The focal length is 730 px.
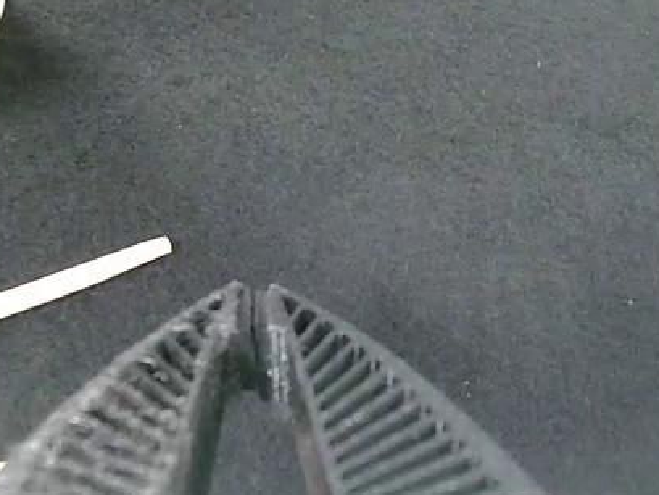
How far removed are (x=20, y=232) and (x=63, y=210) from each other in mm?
12

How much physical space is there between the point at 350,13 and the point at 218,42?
4.3 centimetres

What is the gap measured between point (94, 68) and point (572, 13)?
15.4 cm

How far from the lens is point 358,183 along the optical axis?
203mm

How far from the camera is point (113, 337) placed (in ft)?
0.574

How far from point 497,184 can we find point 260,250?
0.072 metres

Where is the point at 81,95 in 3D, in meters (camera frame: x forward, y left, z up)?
(0.199, 0.069, 0.042)

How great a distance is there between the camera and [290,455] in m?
0.171

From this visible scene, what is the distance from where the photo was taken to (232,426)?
171 millimetres

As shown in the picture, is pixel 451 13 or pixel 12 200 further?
pixel 451 13

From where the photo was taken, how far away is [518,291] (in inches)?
7.80

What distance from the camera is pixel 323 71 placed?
0.216 metres

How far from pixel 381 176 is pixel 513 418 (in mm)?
72

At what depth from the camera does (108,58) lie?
0.674 ft

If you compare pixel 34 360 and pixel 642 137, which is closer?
pixel 34 360

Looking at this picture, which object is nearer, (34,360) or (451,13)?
(34,360)

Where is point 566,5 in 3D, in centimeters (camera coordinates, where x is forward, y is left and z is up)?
(24.3, -7.9, 8.0)

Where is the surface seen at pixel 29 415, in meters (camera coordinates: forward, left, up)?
(0.165, 0.067, -0.038)

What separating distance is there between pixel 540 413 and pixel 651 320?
4.3 centimetres

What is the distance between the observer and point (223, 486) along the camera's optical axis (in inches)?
6.54

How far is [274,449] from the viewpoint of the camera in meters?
0.171
